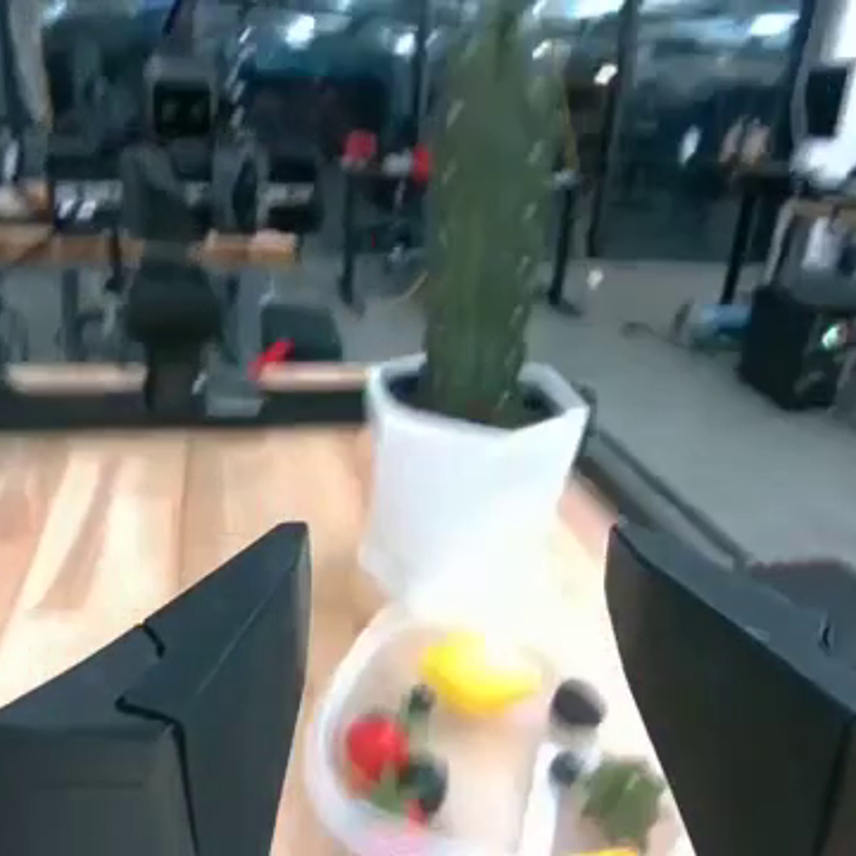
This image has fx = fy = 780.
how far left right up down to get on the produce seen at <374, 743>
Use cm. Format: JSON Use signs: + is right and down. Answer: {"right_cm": -2.4, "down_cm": 20.6}
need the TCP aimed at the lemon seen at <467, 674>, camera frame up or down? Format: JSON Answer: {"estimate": "down"}
